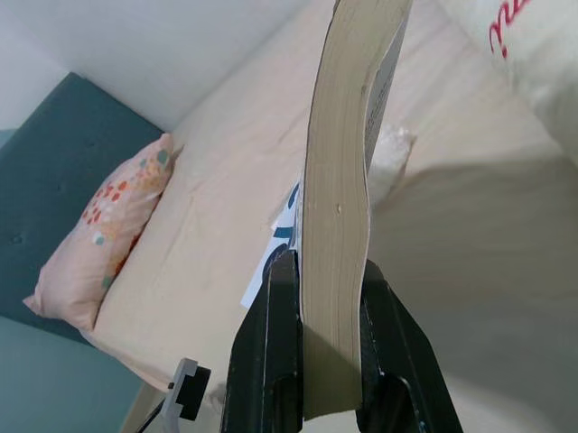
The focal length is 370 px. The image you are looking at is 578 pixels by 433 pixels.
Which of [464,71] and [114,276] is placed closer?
[464,71]

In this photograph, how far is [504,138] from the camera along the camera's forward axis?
0.826 ft

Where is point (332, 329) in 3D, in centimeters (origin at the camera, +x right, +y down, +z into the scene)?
(0.9, 2.3, 7.1)

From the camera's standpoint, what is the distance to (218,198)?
0.77 meters

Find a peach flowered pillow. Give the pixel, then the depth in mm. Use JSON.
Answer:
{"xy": [100, 225], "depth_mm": 1141}

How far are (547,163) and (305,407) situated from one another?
229mm

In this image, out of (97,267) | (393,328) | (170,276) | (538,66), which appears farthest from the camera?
(97,267)

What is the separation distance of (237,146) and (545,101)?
2.266 ft

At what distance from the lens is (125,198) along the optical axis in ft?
3.80

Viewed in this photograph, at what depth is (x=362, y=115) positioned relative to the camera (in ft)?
0.26

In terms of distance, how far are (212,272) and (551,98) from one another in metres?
0.50

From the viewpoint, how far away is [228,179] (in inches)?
30.50

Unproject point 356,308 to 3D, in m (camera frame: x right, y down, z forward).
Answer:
(0.013, 0.019, 0.071)

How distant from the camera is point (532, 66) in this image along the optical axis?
19.1 centimetres

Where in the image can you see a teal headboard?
(45, 162)

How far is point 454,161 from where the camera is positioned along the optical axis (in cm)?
27.9

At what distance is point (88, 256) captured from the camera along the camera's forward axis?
1112 millimetres

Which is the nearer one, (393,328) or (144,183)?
(393,328)

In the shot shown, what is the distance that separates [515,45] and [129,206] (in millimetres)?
1139
